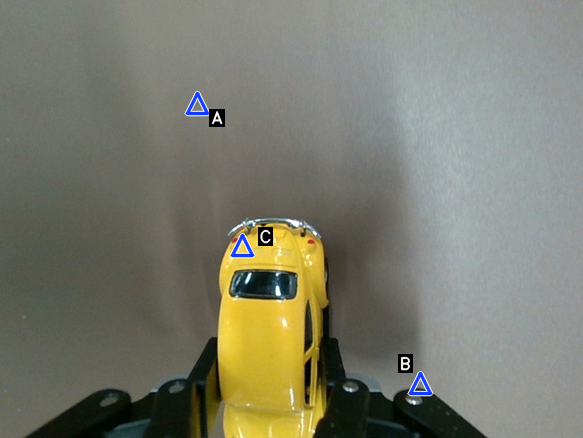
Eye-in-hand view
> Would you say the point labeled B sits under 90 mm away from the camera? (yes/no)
no
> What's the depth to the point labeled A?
Looks like 160 mm.
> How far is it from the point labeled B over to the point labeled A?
I'd say 161 mm.
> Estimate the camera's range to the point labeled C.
142 mm from the camera.
